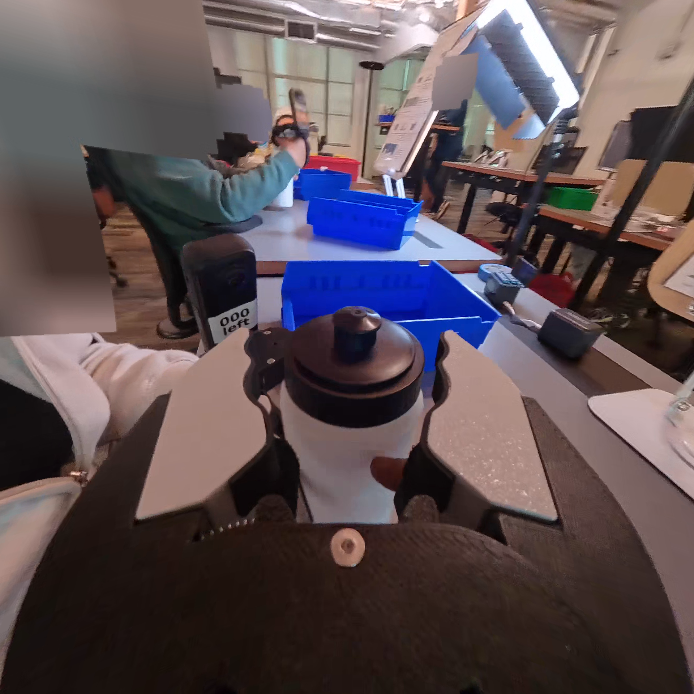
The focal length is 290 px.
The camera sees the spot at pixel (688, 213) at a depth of 156.9 cm.
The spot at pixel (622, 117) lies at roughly 388.2 cm from the camera.
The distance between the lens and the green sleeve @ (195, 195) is 78.1 cm.
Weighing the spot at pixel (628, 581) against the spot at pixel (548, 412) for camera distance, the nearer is the spot at pixel (628, 581).
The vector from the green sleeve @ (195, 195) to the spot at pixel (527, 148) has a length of 257.0 cm.
